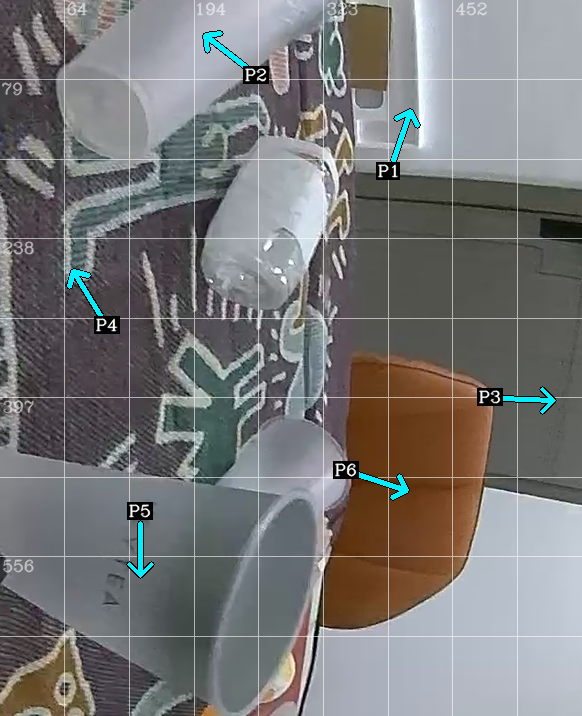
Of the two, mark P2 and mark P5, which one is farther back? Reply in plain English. Mark P2, it's more distant.
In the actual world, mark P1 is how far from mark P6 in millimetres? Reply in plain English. Estimated: 1087 millimetres.
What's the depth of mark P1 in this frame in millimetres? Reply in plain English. It's about 1712 millimetres away.
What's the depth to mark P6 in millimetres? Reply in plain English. I'd estimate 1050 millimetres.
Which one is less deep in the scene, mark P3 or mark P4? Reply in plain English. Mark P4 is closer to the camera.
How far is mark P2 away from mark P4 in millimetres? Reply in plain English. Around 133 millimetres, point to point.
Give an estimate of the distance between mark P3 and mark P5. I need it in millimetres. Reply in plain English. Estimated: 1800 millimetres.
